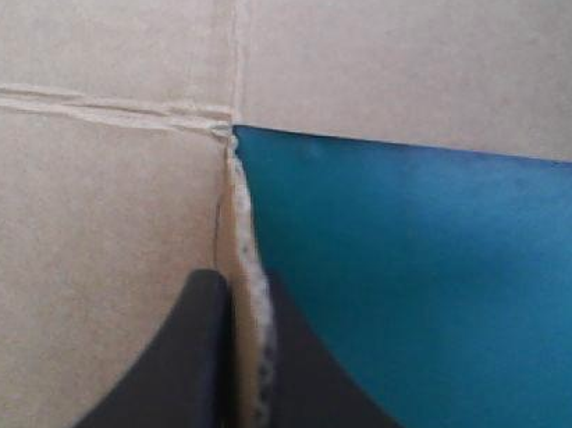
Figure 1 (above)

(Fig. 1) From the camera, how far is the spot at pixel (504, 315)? 0.155 meters
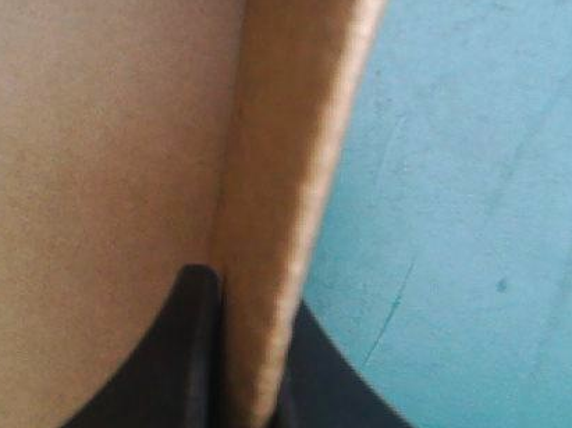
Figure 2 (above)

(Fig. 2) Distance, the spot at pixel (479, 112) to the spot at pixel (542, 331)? 0.082 meters
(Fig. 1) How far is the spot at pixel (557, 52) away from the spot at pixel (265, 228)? 0.070 meters
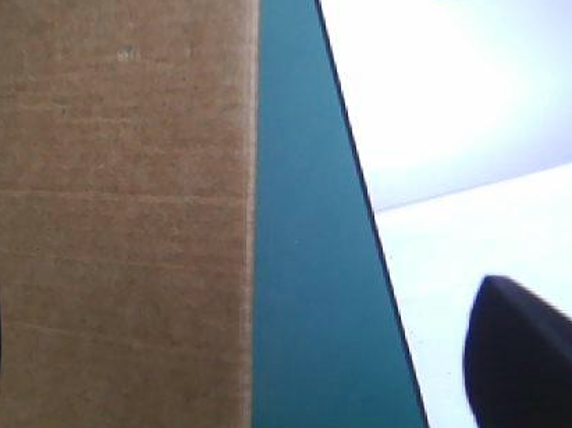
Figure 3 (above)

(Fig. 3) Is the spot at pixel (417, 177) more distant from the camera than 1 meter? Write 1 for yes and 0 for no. 0
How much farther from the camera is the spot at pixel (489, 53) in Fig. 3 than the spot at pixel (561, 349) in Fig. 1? 0.286 meters
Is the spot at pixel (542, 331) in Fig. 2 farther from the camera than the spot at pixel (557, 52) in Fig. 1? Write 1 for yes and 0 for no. 1
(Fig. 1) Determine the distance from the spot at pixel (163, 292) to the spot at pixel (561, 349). 0.086 meters
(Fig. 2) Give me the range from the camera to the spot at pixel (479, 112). 0.252 meters
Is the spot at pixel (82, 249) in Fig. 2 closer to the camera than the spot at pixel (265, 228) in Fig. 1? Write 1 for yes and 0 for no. 0
